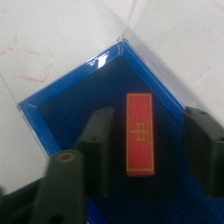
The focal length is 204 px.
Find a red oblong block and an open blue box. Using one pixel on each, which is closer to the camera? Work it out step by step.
Red oblong block: at (140, 134), depth ≈ 8.8 cm
Open blue box: at (73, 88), depth ≈ 13.2 cm
Comparison: 8.8 < 13.2
Closer: red oblong block
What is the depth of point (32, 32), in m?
0.166
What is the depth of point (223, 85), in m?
0.148
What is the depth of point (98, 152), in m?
0.070
